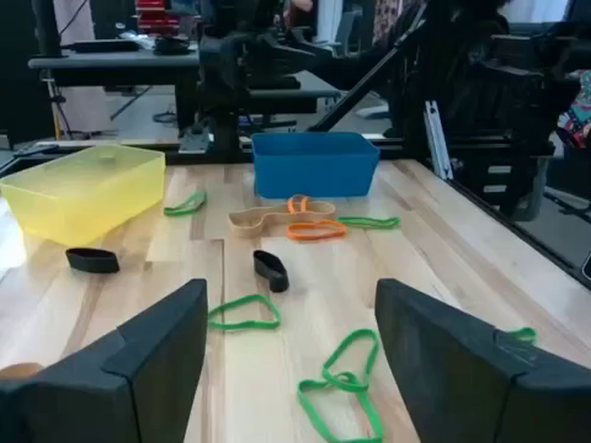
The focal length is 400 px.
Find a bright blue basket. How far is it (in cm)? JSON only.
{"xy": [309, 164], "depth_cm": 57.7}
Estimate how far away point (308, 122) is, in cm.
82.6
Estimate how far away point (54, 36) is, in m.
1.010
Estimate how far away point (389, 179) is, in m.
0.670
